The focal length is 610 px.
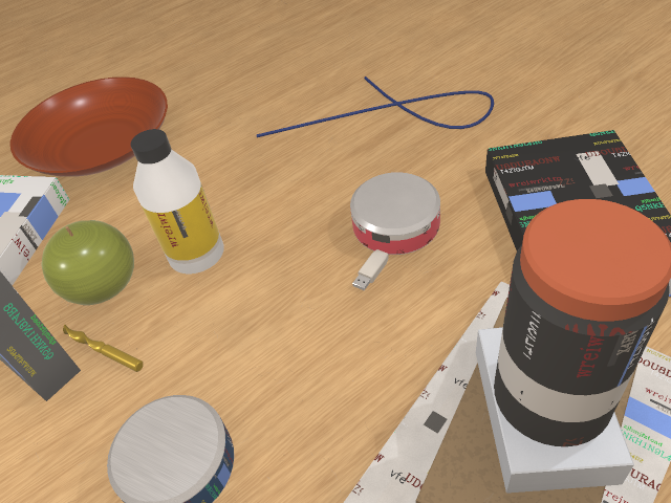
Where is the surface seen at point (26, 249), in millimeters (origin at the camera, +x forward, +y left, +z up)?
(616, 314, 2)

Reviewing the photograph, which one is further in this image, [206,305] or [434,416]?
[206,305]

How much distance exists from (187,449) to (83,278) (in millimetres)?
189

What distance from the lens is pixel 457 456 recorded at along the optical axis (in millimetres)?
366

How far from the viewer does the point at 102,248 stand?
52.9 cm

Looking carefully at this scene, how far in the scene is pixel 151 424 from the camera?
44.0cm

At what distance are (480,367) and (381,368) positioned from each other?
0.369ft

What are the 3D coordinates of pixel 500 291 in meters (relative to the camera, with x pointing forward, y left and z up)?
(0.502, -0.137, -0.034)

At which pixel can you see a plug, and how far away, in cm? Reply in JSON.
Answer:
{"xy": [371, 269], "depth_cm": 54.8}

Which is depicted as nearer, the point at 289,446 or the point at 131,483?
the point at 131,483

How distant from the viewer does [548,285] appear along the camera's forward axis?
0.812ft

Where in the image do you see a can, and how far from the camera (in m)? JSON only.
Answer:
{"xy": [171, 453], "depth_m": 0.424}

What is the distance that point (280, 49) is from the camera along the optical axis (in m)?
0.85

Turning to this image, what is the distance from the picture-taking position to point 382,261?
55.3cm

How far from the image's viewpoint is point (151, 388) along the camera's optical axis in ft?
1.65

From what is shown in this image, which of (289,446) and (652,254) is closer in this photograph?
(652,254)

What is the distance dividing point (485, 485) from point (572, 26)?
0.67 metres

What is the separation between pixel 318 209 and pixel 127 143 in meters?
0.27

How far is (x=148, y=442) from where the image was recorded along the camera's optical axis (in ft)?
1.42
